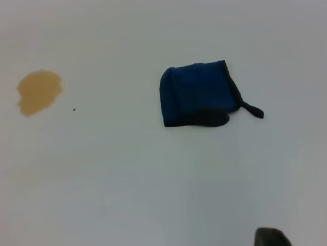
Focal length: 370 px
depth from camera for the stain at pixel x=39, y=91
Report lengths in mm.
618 millimetres
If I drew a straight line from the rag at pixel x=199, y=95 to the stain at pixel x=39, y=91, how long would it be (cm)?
26.1 centimetres
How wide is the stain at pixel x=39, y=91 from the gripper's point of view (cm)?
7.8 centimetres
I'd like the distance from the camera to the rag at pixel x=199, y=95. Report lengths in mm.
597 millimetres
